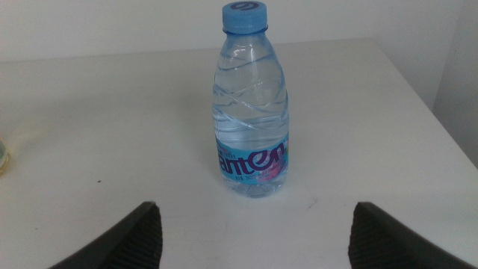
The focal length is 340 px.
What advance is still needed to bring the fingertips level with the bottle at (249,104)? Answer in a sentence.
The bottle at (249,104) lies ahead of the gripper tips, along the gripper axis, by 0.151 metres.
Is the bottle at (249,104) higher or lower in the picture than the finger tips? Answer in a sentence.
In the picture, the bottle at (249,104) appears higher than the finger tips.
